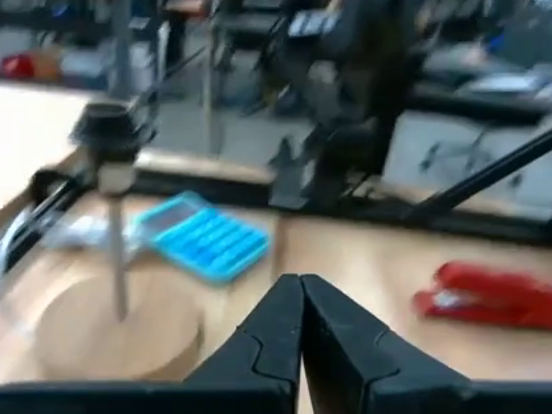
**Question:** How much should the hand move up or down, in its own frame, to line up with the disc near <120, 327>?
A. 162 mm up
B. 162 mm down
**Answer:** B. 162 mm down

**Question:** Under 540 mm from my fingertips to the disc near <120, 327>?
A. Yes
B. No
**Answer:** A. Yes

